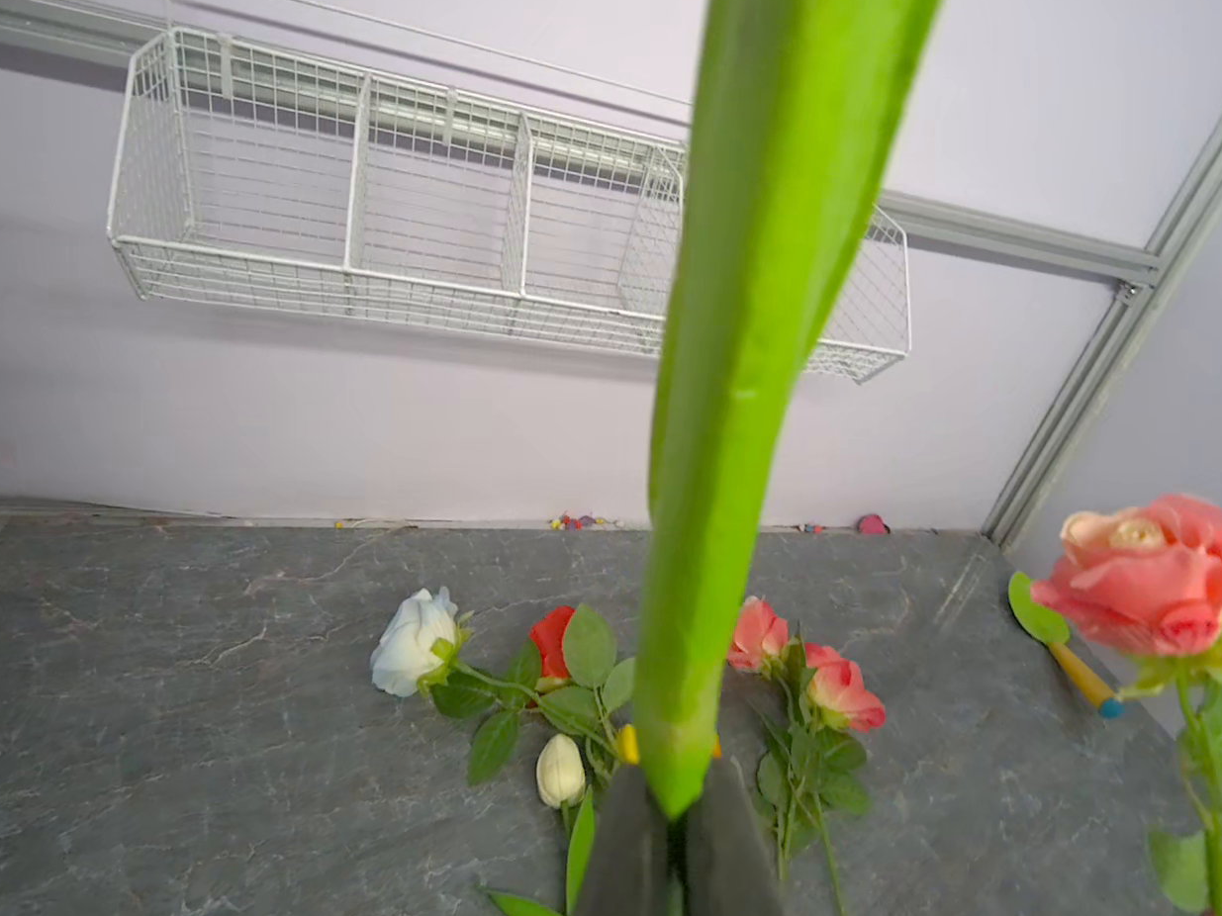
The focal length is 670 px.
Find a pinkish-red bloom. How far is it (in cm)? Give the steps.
Location: (1148, 583)
Edges: (1110, 646), (1187, 497)
Size in pixels = sqrt((1187 - 1110)**2 + (646 - 497)**2) = 168 px
Physical size ~ 6.5 cm
Distance from the camera = focal length * physical size / size in pixels = 670 * 6.5 / 168 = 25.9 cm
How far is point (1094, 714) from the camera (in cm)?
71.5
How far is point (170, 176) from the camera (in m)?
0.49
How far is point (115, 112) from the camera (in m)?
0.48
